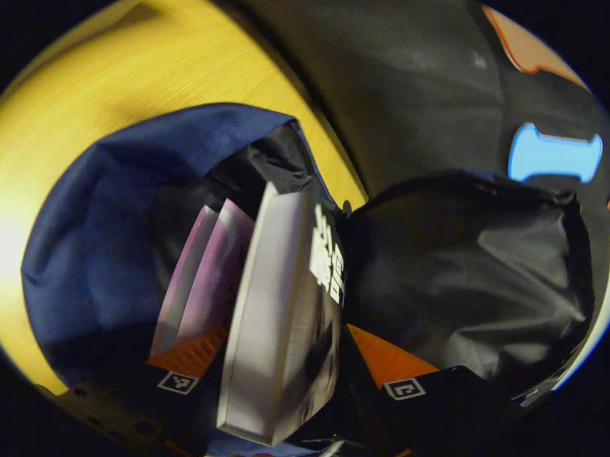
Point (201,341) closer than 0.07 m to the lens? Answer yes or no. No.
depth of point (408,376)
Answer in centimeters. Maybe 6.9 cm.
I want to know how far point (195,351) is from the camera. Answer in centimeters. Maybe 8.6 cm.
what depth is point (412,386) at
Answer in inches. The depth is 2.3 in.
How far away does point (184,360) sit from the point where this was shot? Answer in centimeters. Approximately 7.7 cm.
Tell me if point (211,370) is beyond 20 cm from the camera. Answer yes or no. No.
